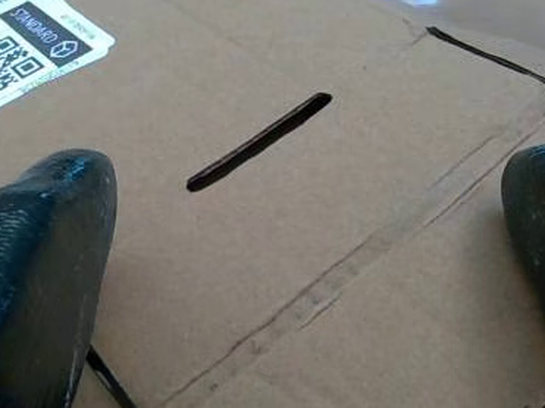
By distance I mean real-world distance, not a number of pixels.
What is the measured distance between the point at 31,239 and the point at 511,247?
78 mm

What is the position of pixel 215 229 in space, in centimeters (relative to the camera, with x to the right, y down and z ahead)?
(-1.1, 0.5, 11.0)

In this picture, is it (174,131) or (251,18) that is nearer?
(174,131)

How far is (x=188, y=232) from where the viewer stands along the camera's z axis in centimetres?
11.0

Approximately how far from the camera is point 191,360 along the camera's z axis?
9.2 cm

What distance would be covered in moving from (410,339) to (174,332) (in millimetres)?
37

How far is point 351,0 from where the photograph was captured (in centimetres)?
16.5

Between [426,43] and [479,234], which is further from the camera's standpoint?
[426,43]

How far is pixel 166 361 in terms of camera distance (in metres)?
0.092

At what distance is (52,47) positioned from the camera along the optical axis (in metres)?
0.162

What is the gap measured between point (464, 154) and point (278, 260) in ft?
0.145

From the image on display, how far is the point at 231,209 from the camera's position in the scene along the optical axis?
11.4cm

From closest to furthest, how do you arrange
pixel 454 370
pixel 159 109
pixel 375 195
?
pixel 454 370, pixel 375 195, pixel 159 109

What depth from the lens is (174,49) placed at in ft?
0.510

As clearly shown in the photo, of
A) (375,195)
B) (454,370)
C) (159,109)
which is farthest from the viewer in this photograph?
(159,109)

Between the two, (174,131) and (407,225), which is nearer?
(407,225)

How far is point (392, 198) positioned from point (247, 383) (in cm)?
4.5

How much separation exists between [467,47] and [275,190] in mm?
66

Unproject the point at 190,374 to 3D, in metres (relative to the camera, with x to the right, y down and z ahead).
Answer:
(-0.013, 0.026, 0.090)

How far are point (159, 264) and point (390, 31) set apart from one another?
8.7 centimetres

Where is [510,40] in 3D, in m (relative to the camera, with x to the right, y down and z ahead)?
(0.057, -0.040, 0.149)

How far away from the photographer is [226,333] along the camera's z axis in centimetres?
9.5

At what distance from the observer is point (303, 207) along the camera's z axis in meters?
0.113
